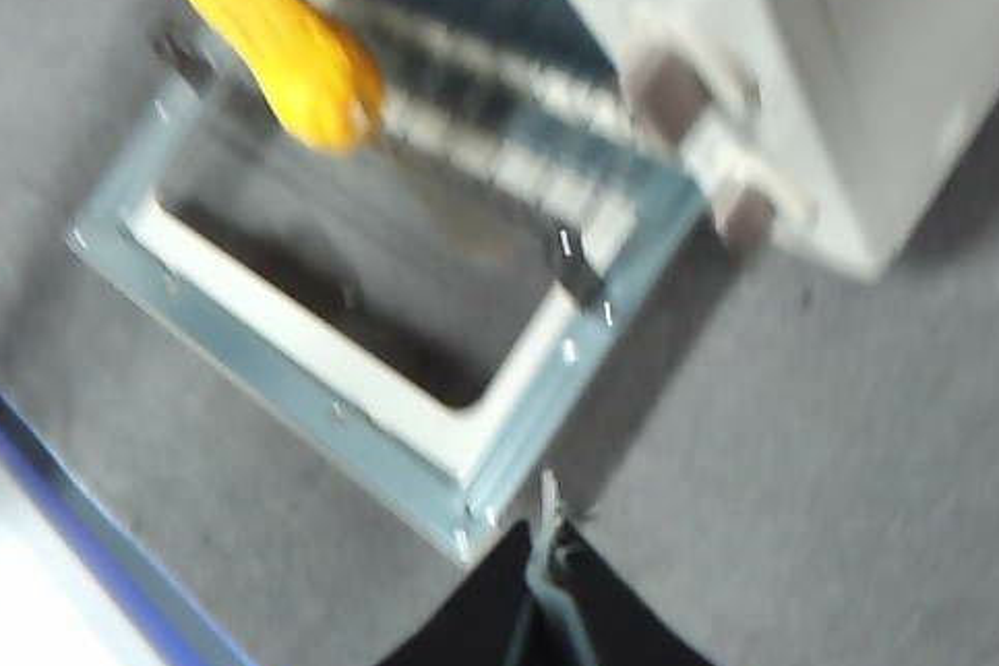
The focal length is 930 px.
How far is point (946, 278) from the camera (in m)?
0.33
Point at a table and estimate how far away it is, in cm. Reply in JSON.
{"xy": [900, 493], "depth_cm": 31.5}
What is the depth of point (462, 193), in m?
0.42
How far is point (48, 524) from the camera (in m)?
0.49
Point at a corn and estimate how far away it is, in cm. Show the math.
Position in the image: (282, 38)
Endpoints: (242, 64), (315, 9)
Span in pixels = sqrt((315 - 242)^2 + (64 - 9)^2) = 91 px
True span ≈ 3.4 cm
Depth = focal length * true span / span in pixels = 930 * 3.4 / 91 = 34.7 cm
